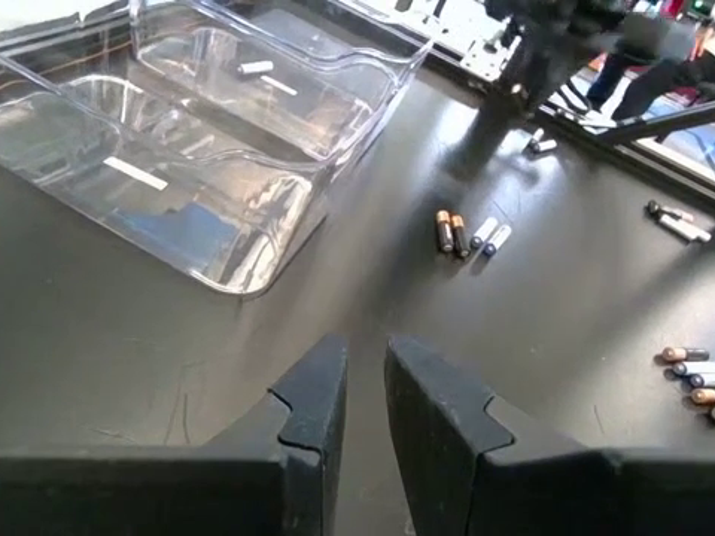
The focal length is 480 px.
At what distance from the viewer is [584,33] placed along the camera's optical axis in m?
0.407

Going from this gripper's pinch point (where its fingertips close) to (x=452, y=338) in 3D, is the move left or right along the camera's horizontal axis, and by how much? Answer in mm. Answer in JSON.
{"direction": "right", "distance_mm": 63}

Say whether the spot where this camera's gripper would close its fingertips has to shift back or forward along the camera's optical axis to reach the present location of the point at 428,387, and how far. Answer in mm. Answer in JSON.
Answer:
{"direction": "back", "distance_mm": 33}

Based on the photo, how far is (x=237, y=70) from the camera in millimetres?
459

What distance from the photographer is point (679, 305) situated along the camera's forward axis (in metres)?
0.484

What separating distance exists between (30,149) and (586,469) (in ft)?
1.110

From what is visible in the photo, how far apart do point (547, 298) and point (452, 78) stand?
413 mm

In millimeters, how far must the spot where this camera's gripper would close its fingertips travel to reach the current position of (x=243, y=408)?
159

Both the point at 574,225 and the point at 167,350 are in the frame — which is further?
the point at 574,225

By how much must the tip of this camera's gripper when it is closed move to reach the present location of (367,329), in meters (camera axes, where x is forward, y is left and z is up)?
(0.206, -0.004, -0.020)

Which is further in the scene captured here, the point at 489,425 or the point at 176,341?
the point at 176,341

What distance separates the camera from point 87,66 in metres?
0.388

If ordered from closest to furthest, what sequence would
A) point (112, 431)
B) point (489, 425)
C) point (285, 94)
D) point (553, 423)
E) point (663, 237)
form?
point (489, 425) → point (112, 431) → point (553, 423) → point (285, 94) → point (663, 237)

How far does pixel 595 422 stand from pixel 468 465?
1.059 feet

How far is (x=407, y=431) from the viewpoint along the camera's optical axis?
0.084 metres

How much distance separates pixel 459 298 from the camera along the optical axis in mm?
372

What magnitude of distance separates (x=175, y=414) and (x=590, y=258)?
413mm

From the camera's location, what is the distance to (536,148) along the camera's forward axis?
62.0cm

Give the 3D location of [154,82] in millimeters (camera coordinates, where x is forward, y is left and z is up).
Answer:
(418, 182, 166)

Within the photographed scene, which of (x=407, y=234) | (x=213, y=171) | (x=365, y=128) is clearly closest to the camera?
(x=213, y=171)

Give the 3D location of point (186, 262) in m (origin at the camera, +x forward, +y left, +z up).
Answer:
(0.293, 0.107, 0.003)

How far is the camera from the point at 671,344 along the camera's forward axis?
0.433 m

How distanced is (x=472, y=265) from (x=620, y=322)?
0.139 m

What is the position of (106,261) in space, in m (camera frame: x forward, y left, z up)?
(0.278, 0.151, 0.004)

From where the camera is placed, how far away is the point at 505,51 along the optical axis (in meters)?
0.775

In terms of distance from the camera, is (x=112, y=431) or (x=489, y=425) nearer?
(x=489, y=425)

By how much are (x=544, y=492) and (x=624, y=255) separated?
539mm
